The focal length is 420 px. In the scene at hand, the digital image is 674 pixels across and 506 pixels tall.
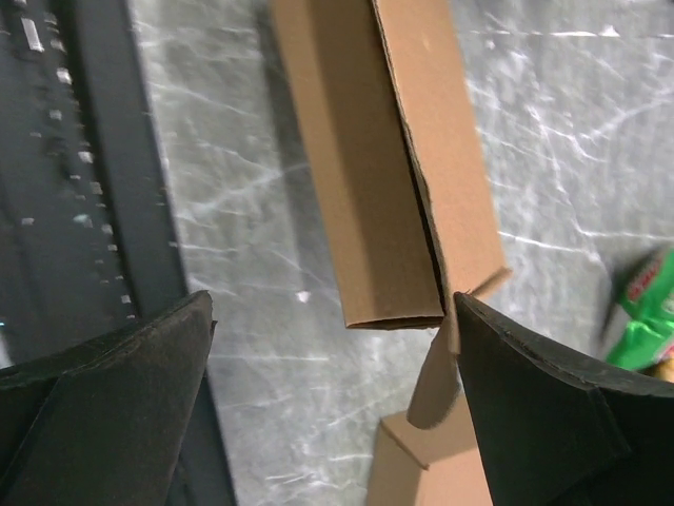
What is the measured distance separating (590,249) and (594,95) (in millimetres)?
165

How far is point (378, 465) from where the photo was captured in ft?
1.177

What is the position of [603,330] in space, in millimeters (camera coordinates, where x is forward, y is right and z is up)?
(520, 328, -101)

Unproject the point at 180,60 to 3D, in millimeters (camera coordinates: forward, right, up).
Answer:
(223, -89, 103)

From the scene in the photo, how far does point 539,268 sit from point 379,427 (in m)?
0.227

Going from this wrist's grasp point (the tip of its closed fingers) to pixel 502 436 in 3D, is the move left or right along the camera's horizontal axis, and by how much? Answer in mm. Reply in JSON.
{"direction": "right", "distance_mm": 44}

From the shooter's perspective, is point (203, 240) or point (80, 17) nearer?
point (80, 17)

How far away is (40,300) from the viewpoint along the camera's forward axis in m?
0.214

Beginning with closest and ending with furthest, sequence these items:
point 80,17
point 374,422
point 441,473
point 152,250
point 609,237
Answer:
1. point 80,17
2. point 152,250
3. point 441,473
4. point 374,422
5. point 609,237

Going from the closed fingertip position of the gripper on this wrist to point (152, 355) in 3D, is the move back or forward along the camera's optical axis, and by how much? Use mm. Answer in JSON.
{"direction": "back", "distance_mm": 46}

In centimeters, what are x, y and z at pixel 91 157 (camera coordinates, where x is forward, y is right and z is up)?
(21.3, -13.2, 4.8)

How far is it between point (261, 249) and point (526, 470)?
210mm

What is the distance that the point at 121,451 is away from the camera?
0.090m

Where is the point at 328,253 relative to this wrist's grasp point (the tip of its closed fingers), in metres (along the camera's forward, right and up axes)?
(0.147, -0.007, 0.016)

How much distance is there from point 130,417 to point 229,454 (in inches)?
9.04

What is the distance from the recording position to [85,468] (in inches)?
3.09

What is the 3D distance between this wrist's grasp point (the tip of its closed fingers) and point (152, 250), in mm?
141

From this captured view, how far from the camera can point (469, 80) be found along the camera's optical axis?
1.059 feet

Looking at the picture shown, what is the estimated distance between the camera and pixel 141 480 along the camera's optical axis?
99 mm

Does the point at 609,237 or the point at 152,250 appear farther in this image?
the point at 609,237

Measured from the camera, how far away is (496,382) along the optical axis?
0.106 m

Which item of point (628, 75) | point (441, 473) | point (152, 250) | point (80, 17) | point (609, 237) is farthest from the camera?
point (609, 237)

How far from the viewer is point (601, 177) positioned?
442 mm

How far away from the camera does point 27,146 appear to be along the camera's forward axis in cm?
19.8

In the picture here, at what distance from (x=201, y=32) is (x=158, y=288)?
0.482 feet

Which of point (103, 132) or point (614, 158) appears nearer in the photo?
point (103, 132)

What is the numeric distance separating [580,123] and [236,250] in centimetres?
35.4
